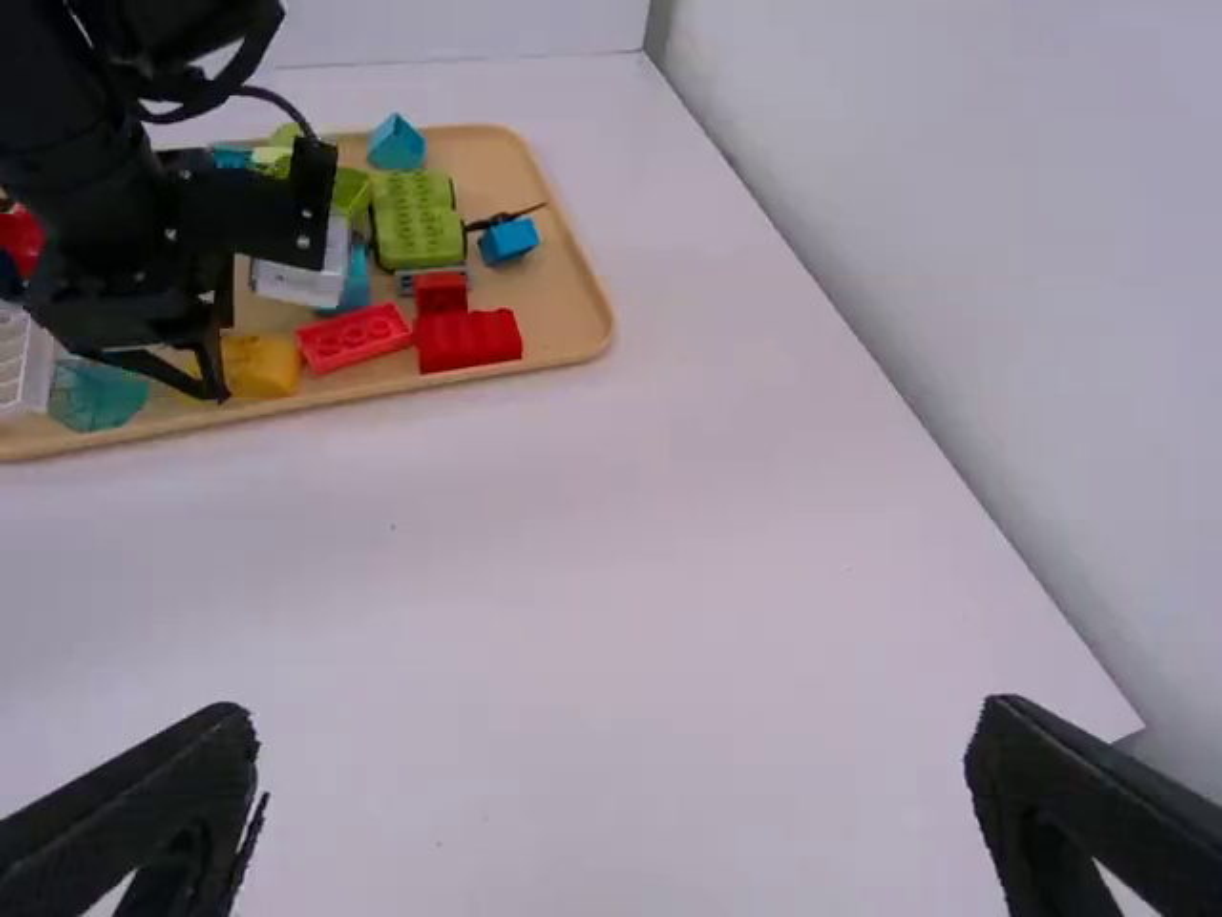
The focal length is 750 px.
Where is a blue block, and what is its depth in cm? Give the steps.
Location: (516, 237)
Edges: (482, 250), (536, 232)
Apparent size = √((536 − 482)² + (250 − 232)²) = 57 px
Real size ≈ 3.9 cm
Distance = focal length × real size ÷ apparent size = 750 × 3.9 ÷ 57 = 51.3 cm
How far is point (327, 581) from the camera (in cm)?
37.8
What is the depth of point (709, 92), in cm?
71.2
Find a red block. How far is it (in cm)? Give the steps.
Location: (371, 333)
Edges: (303, 353), (405, 321)
Apparent size = √((405 − 303)² + (353 − 321)²) = 107 px
Real size ≈ 6.4 cm
Distance = focal length × real size ÷ apparent size = 750 × 6.4 ÷ 107 = 44.9 cm
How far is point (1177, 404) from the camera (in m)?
0.377
